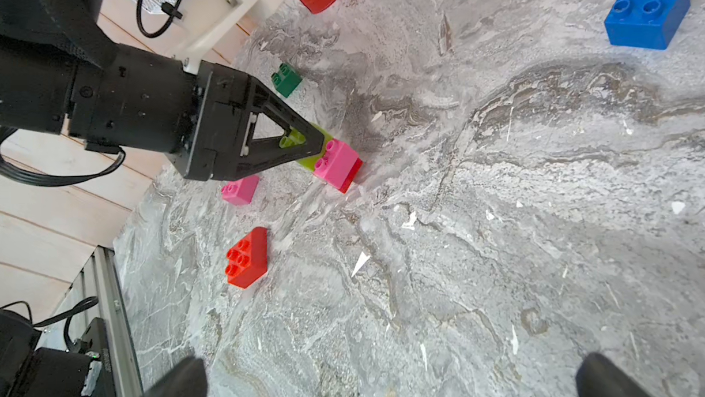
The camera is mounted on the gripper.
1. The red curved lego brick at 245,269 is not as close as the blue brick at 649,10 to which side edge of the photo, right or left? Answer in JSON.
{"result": "right"}
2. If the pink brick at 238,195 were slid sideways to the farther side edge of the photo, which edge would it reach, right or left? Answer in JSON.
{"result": "right"}
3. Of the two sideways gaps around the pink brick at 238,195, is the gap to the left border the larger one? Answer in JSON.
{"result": "no"}
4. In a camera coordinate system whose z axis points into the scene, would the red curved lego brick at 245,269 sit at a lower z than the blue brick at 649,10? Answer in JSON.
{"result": "no"}
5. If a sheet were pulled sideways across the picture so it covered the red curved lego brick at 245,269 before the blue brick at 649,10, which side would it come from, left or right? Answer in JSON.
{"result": "left"}
